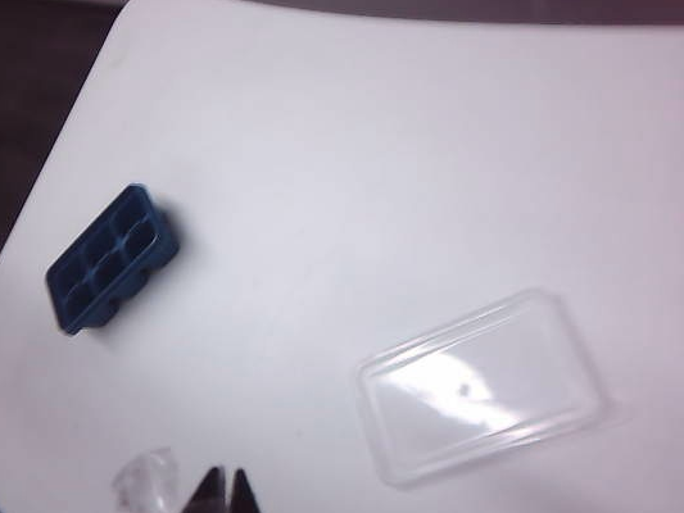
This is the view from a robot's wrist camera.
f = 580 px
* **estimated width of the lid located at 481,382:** 6.6 centimetres.
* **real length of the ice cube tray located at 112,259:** 11.8 centimetres.
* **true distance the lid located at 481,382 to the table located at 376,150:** 15.6 centimetres.
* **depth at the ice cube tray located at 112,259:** 44.0 centimetres.
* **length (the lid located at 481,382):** 11.5 centimetres.
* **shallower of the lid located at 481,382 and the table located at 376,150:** The lid.
